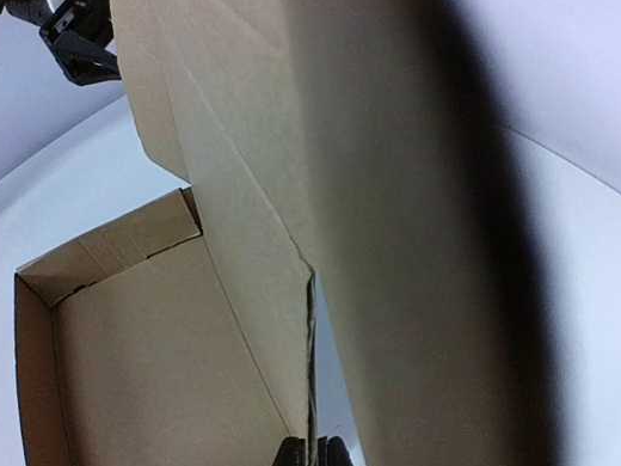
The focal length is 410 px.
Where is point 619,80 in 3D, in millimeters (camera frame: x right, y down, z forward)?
(319, -162, 323)

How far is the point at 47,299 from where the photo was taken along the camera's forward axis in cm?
35.4

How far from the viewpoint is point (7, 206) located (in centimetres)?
48.0

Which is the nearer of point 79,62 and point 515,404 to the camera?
point 515,404

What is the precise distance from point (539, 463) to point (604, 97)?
1.207 feet

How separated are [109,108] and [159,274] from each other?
383mm

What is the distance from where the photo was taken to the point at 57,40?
0.28 meters

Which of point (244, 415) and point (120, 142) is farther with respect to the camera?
point (120, 142)

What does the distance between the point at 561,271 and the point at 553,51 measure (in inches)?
9.55

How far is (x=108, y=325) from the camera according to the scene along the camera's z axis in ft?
1.11

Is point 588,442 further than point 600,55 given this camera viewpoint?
No

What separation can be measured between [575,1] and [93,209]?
1.902 feet

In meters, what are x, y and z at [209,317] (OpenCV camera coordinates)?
(-0.085, 0.071, 0.335)

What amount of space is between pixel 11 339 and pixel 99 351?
12.4 cm

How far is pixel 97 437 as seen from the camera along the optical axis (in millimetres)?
273

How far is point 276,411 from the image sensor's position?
280mm

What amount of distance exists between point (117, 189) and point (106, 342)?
0.21 m

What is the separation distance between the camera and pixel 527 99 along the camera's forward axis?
16.98 inches

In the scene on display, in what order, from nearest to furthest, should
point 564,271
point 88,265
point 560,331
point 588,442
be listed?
point 588,442 < point 560,331 < point 564,271 < point 88,265

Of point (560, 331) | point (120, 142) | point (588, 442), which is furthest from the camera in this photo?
point (120, 142)

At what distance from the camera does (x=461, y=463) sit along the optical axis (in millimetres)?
234

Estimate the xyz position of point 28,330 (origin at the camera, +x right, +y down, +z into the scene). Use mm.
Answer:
(-251, 84, 298)

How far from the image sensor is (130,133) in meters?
0.54
